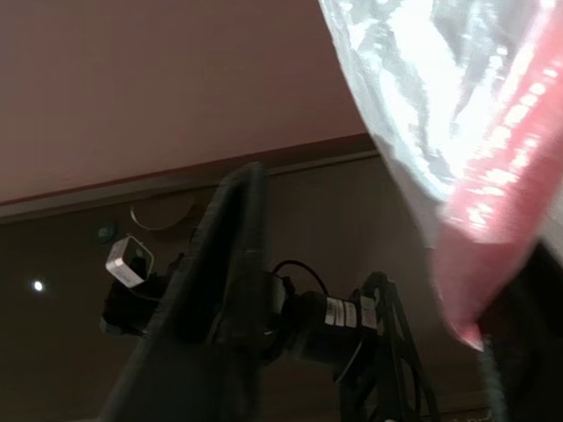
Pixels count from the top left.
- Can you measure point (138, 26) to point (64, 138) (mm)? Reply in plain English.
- The 3D distance between point (138, 26) and point (64, 138) comes to 181 mm.
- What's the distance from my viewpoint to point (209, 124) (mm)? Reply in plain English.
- Point (209, 124) appears at a camera distance of 638 mm.
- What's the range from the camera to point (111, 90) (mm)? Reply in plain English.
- From where the picture was taken, point (111, 90) is about 614 mm away.
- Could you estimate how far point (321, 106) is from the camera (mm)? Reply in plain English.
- The range from the camera to point (321, 106) is 618 mm.
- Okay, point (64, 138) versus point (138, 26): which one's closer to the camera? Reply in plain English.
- Comparing point (64, 138) and point (138, 26), the smaller distance from the camera belongs to point (138, 26).
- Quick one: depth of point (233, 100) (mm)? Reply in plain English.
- In camera coordinates, point (233, 100) has a depth of 618 mm.
